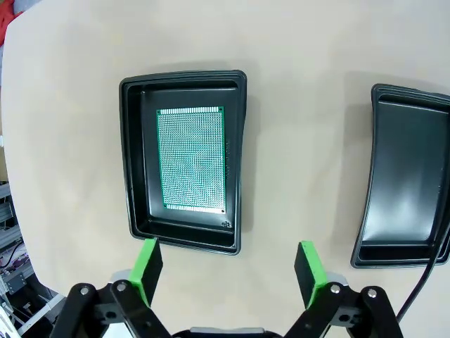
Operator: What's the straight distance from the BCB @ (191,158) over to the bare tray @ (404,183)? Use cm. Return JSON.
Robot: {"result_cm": 24.6}
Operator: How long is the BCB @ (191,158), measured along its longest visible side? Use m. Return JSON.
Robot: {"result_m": 0.120}
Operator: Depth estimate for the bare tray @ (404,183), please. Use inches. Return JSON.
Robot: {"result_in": 9.1}
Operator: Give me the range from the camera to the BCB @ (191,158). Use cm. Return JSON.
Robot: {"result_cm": 28.2}
